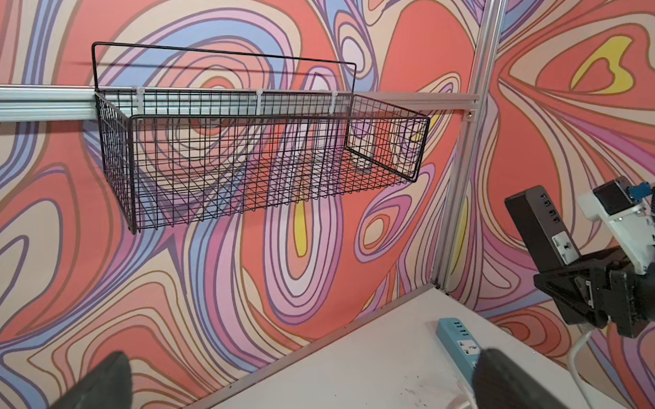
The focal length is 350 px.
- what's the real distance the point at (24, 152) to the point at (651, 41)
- roughly 36.3 inches
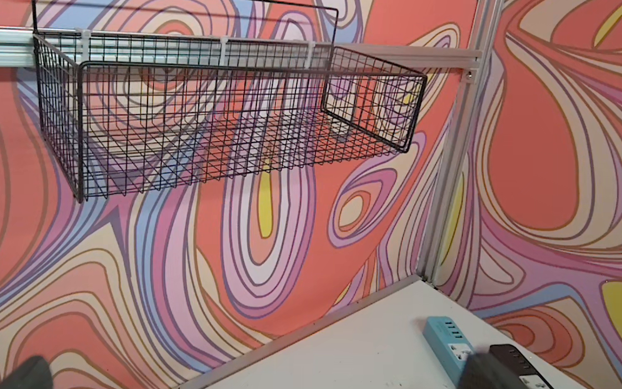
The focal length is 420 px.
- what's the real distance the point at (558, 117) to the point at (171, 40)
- roughly 26.7 inches
